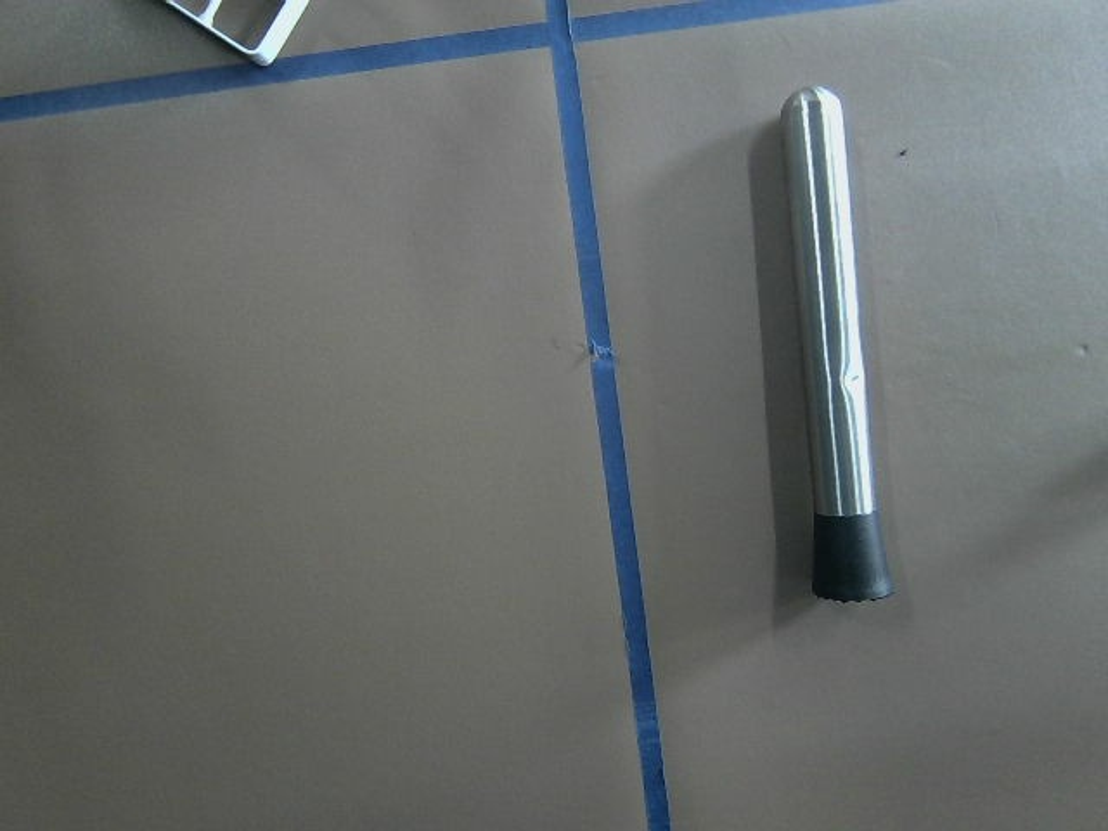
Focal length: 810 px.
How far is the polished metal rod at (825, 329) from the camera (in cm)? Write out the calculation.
Physical size ~ 20.7 cm
Opposite edges: (801, 90), (854, 600)
Size in the image = sqrt((854 - 801)**2 + (600 - 90)**2) = 513 px
Distance from the camera = focal length * physical size / size in the image = 810 * 20.7 / 513 = 32.7 cm
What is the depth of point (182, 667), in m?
0.355
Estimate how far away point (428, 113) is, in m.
0.336
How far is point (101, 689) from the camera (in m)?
0.355
